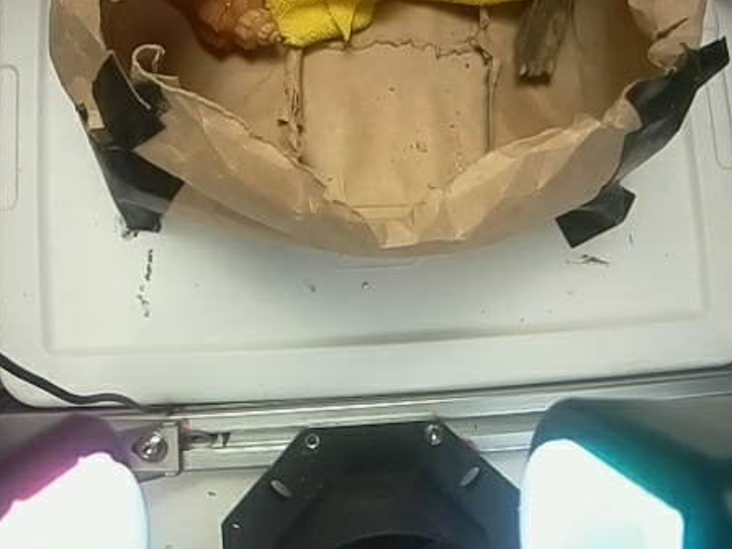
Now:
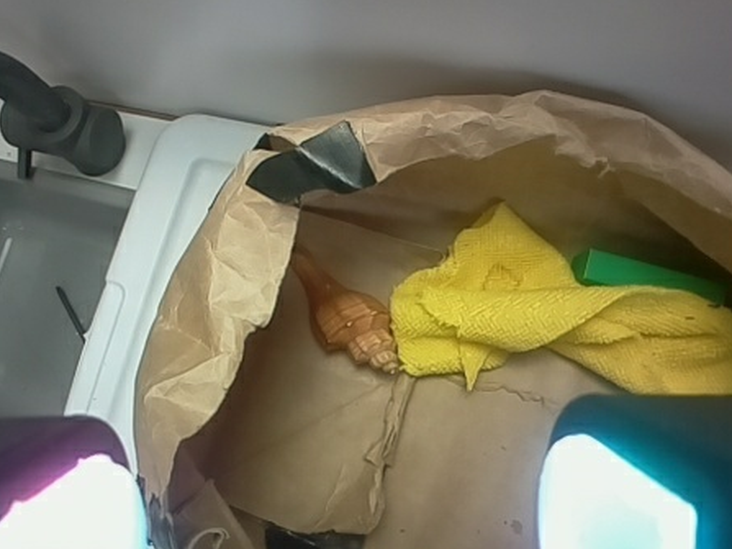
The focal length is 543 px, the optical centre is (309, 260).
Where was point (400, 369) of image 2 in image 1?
[285, 42]
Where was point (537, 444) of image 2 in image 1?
[419, 79]
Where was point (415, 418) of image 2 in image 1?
[311, 87]
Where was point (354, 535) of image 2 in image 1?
hidden
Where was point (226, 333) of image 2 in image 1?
out of view
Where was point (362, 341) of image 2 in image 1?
[245, 19]
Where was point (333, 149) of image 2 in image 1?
out of view
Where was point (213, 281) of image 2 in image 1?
out of view
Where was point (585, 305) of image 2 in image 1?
out of view
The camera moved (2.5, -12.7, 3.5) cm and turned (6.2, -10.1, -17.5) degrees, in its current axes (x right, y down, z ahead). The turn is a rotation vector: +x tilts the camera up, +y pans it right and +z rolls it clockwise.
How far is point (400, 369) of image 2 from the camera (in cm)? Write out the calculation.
Match in image 1: (285, 42)
Lens distortion: small
Without the rotation = (285, 42) rotated by (-6.2, 10.1, 17.5) degrees = (436, 121)
Parallax in y = 121 − 369 = -248 px
Pixels from centre = 121 − 260 = -139 px
Depth = (focal length × move down − pixels from centre × move ahead) / parallax = (543 × (-12.7) − (-139) × 3.5) / (-248) = (-6896.1 − (-486.5)) / (-248) = -6409.6 / (-248) = 25.8 cm
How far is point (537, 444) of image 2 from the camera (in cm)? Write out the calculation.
Match in image 1: (419, 79)
Lens distortion: small
Without the rotation = (419, 79) rotated by (-6.2, 10.1, 17.5) degrees = (561, 190)
Parallax in y = 190 − 444 = -254 px
Pixels from centre = 190 − 260 = -70 px
Depth = (focal length × move down − pixels from centre × move ahead) / parallax = (543 × (-12.7) − (-70) × 3.5) / (-254) = (-6896.1 − (-245)) / (-254) = -6651.1 / (-254) = 26.2 cm
